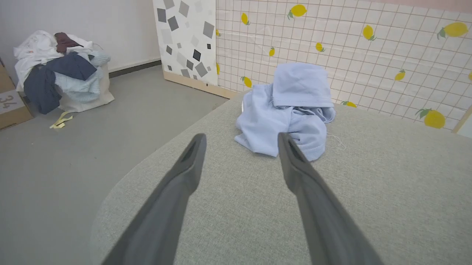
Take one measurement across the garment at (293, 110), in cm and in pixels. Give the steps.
True size ≈ 19.2 cm
Edges: (243, 99), (333, 119)
Size in pixels = √((333 - 243)² + (119 - 99)²) = 92 px
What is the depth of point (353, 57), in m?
0.806
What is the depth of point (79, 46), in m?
1.002
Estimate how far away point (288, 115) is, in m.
0.314
